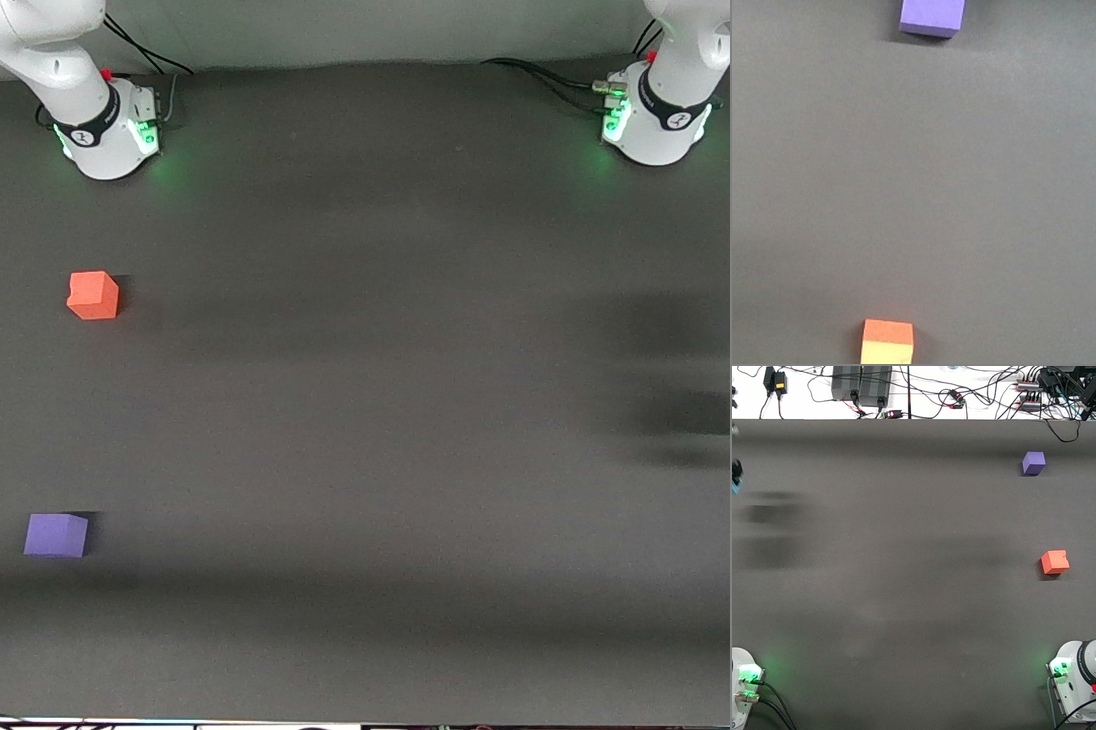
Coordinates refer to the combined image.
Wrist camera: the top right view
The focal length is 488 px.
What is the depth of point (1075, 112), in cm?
55.5
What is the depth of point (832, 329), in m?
0.64
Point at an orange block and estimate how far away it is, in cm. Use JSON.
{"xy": [887, 355], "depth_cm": 57.8}
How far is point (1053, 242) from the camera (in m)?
0.59
